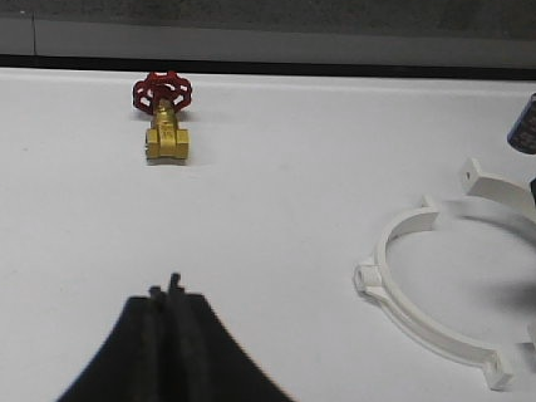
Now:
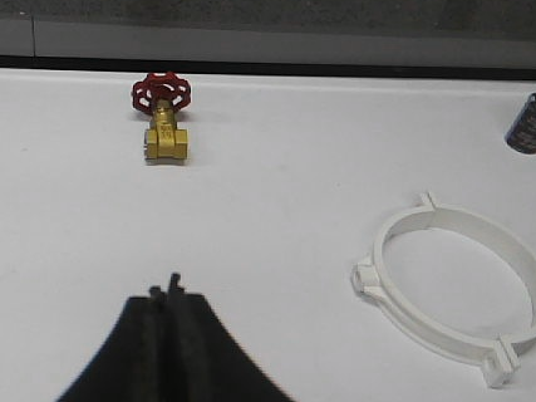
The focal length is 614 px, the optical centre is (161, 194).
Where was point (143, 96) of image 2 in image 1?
[144, 95]
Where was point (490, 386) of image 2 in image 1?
[491, 388]
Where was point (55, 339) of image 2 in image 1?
[56, 340]
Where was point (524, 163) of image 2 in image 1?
[525, 163]
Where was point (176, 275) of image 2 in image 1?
[176, 275]
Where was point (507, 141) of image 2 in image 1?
[509, 141]
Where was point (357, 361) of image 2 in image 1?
[358, 362]
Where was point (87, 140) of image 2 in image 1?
[87, 139]
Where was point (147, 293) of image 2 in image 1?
[147, 293]
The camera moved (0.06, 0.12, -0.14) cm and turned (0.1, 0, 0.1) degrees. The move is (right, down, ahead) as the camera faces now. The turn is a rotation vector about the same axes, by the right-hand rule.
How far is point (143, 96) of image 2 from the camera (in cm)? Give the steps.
Match in image 1: (144, 95)
Lens distortion: small
Corrected for the turn = (144, 95) rotated by (-0.1, 0, -0.1) degrees = (144, 96)
Shift in x = 144 − 143 = 1 px, too small to triangulate
Estimated depth ≈ 53.4 cm
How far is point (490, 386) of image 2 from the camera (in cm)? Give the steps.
Match in image 1: (491, 388)
Lens distortion: small
Corrected for the turn = (491, 388) rotated by (-0.1, 0, -0.1) degrees = (492, 389)
Shift in y = 389 − 386 = 3 px, too small to triangulate
Estimated depth ≈ 38.0 cm
